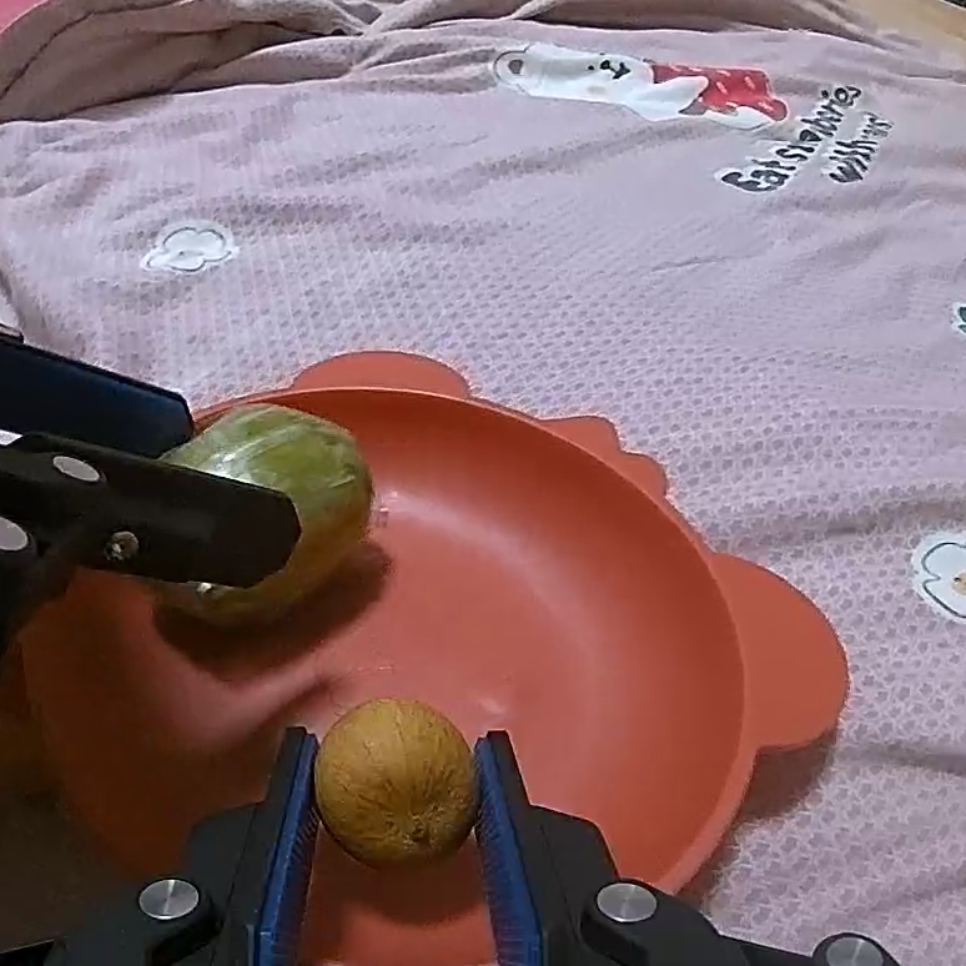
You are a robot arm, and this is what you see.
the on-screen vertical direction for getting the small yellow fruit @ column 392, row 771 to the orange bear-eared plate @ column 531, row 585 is up
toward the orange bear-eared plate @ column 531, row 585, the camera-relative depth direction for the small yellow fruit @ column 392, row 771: farther
